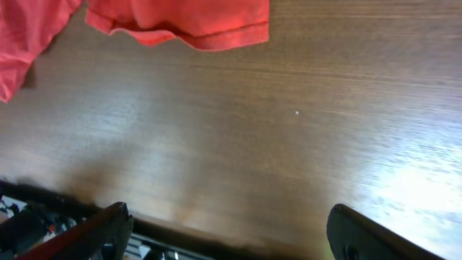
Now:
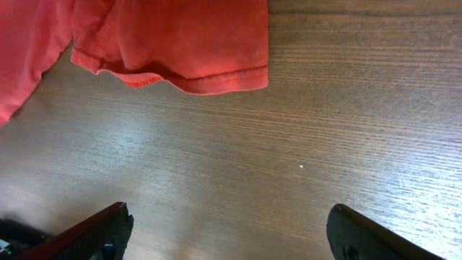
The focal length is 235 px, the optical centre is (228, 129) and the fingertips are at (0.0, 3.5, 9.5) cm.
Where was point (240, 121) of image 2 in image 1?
[243, 75]
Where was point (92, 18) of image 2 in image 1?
out of view
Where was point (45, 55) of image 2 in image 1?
[56, 19]
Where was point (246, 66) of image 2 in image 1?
[249, 22]
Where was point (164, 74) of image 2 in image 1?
[175, 32]
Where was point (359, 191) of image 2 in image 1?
[345, 131]
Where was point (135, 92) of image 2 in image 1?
[145, 52]
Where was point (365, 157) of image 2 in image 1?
[351, 101]
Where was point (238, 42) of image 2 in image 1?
[242, 1]
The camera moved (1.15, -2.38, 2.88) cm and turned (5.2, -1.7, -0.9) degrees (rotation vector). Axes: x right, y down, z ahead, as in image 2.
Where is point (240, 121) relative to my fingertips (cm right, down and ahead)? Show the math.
Match in image 1: (243, 75)
Lens distortion: small
Without the rotation = (243, 75) rotated by (-5.2, 1.7, 0.9) degrees = (250, 97)
Disparity in y = 97 - 121 = -24 px
Pixels from centre = 97 - 129 = -32 px
Depth = (focal length × move down - pixels from centre × move ahead) / disparity = (235 × (-2.38) - (-32) × 2.88) / (-24) = (-559.3 - (-92.16)) / (-24) = -467.14 / (-24) = 19.5 cm
Right of the camera = (x - centre x) × depth / focal length = (240 - 228) × 19.5 / 235 = 1.0 cm
Down from the camera = (y - centre y) × depth / focal length = (121 - 129) × 19.5 / 235 = -0.7 cm
Offset = (right, down, depth) - fingertips = (1.0, -0.7, 19.5) - (0.0, 3.5, 9.5) = (1.0, -4.2, 10.0) cm
Between the fingers? no
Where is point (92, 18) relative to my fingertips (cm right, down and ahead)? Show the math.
Match in image 1: out of view, so can't triangulate
Depth by eye ≈ 20.1 cm
Right of the camera ≈ -11.8 cm
Down from the camera ≈ -9.6 cm
Offset = (right, down, depth) - fingertips = (-11.8, -9.6, 20.1) - (0.0, 3.5, 9.5) = (-11.8, -13.1, 10.6) cm
Between the fingers? no
